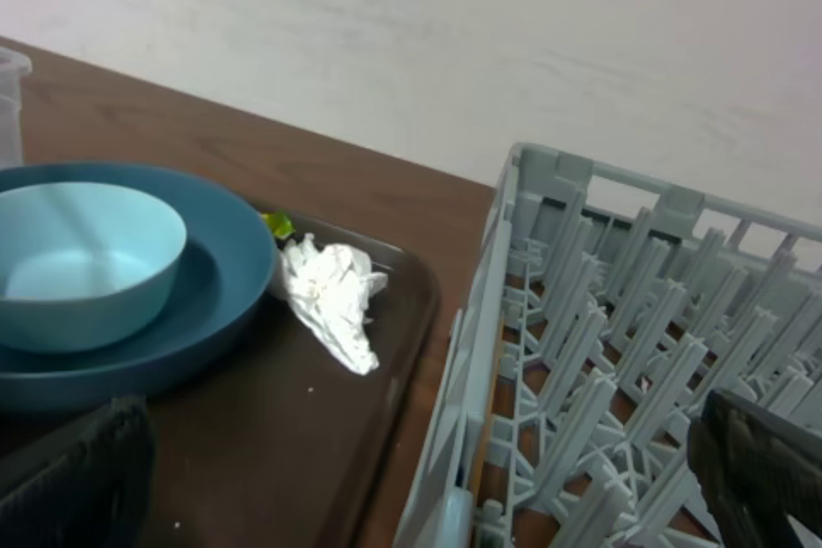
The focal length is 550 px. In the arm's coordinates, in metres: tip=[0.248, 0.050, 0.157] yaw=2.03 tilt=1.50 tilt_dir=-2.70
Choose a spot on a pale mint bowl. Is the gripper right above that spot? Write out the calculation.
Pale mint bowl: pixel (57, 256)
Spot straight below the gripper: below the image
Error right in the image ≈ -0.200 m
Error up in the image ≈ 0.227 m
Image right, in the arm's axes = (cos(yaw), sin(yaw)) = (cos(2.03), sin(2.03)) = (-0.443, 0.896)
Image up, in the arm's axes = (-sin(yaw), cos(yaw)) = (-0.896, -0.443)
Move = error right × image right + error up × image up = -0.200 × (-0.443, 0.896) + 0.227 × (-0.896, -0.443) = (-0.115, -0.280) m
New position = tip + move = (0.248, 0.050) + (-0.115, -0.280) = (0.133, -0.230) m
Distance to move = √((-0.115)² + (-0.280)²) = 0.303 m
Lined up (within 0.02 m)? 0.303 ≥ 0.02, so no
